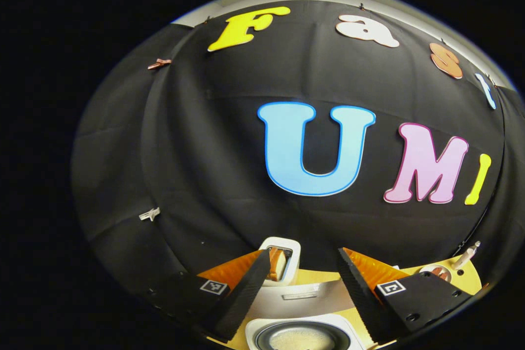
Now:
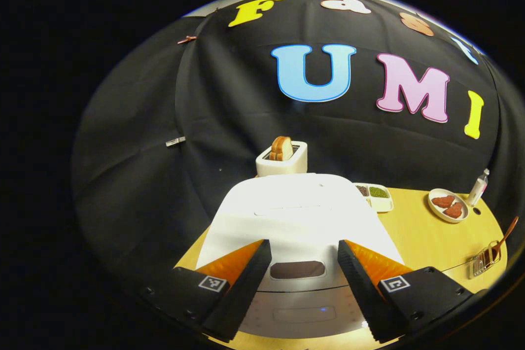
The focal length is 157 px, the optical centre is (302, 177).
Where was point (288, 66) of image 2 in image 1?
[280, 140]
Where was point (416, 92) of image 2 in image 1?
[430, 175]
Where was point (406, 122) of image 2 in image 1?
[410, 211]
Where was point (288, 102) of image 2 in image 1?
[278, 190]
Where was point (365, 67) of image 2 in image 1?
[382, 148]
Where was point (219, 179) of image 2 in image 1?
[203, 249]
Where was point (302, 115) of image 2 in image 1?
[296, 206]
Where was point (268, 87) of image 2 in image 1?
[254, 164]
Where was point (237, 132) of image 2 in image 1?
[218, 214]
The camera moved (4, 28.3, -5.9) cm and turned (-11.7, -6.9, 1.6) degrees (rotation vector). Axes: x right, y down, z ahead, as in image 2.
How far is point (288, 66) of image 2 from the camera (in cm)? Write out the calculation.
Same point in image 1: (280, 140)
Lens distortion: too large to triangulate
Depth ≈ 46.1 cm
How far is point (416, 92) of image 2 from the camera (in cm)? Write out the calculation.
Same point in image 1: (430, 175)
Lens distortion: too large to triangulate
Depth ≈ 40.6 cm
